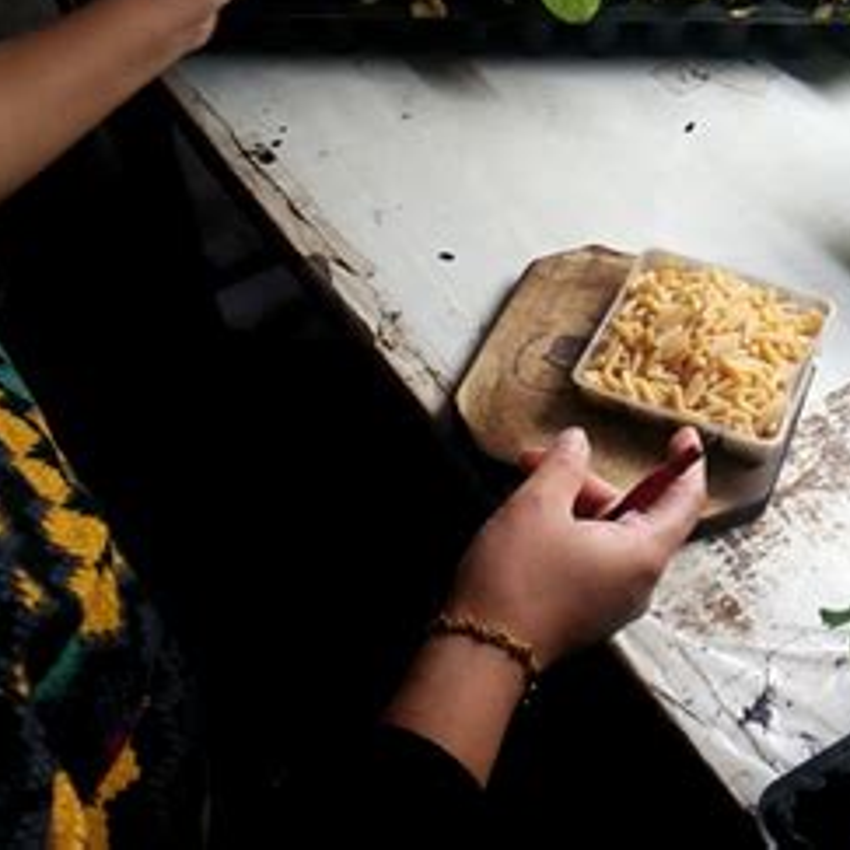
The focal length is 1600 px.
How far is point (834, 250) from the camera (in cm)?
98.0
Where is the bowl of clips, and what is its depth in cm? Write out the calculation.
Location: (704, 351)
Endpoints: (596, 330), (813, 372)
Apparent span = sqrt((813 - 596)^2 + (372 - 330)^2) = 221 px
Actual span ≈ 11.9 cm
Distance from the camera = focal length * actual span / apparent span = 1600 * 11.9 / 221 = 86.2 cm
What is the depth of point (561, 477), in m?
0.81
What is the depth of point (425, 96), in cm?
106.2
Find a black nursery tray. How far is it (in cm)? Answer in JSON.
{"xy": [554, 33], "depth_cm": 108.0}
